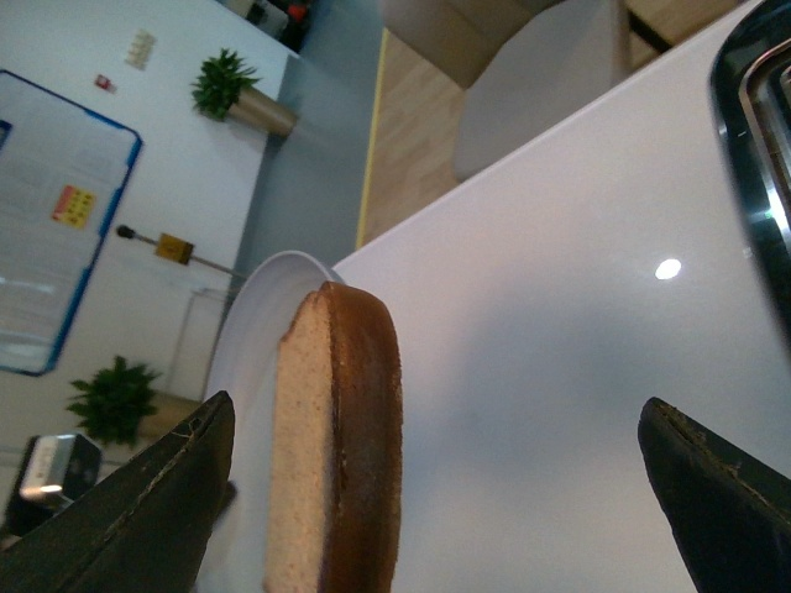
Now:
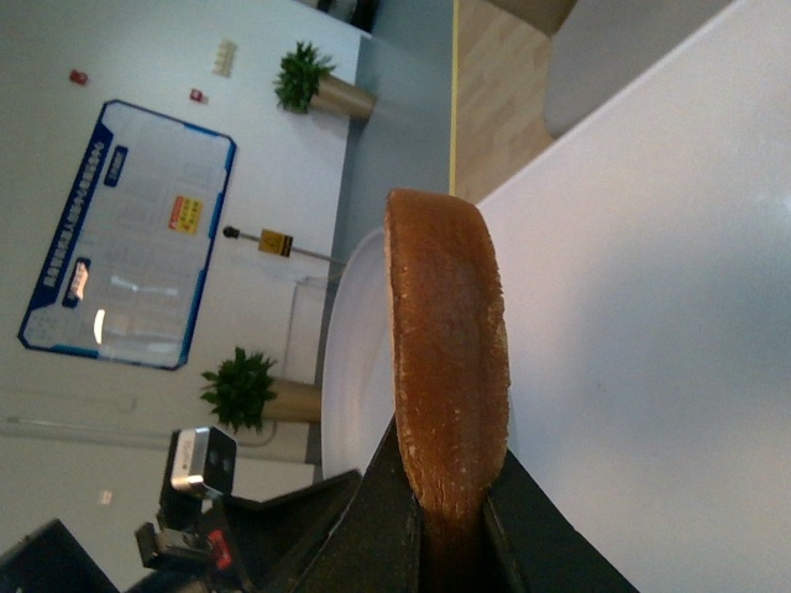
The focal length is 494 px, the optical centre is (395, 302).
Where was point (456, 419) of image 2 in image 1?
moved
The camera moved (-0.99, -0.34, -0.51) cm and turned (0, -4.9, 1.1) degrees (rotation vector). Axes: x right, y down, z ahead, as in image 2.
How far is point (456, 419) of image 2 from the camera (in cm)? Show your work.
Match in image 1: it moved, so can't triangulate
Estimated depth ~ 7.4 cm
